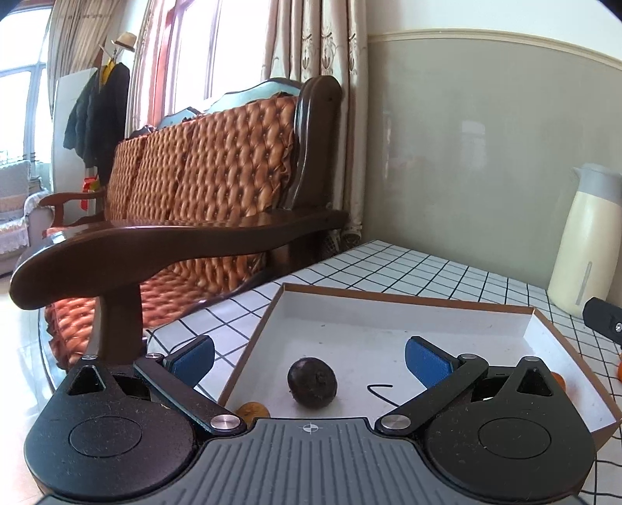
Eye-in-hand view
Query: Can you tell how far pixel (x=303, y=145) is from the camera (cm)? Tell me briefly.
Result: 60 cm.
Query: Find the distance between pixel (x=271, y=369) and pixel (x=395, y=25). Answer in cm. Tell me briefly.
Result: About 83 cm apart.
Query: Depth estimate for pixel (x=338, y=149), please. Answer in cm. Tell me briefly.
Result: Its depth is about 68 cm.
Query: how far is it pixel (x=274, y=476) to pixel (x=253, y=401)
Answer in cm. Tell me briefly.
Result: Roughly 18 cm.
Query: what is distance of pixel (x=395, y=25) to the camera
Answer in cm. Tell me briefly.
Result: 54 cm from the camera.
Query: What's the depth of pixel (x=228, y=38) in this frame (cm)? Tell me briefly.
Result: That's 103 cm.
Query: Which one is more distant from the lens: pixel (x=271, y=369) or pixel (x=253, y=401)? Tell me briefly.
Result: Pixel (x=271, y=369) is the more distant one.
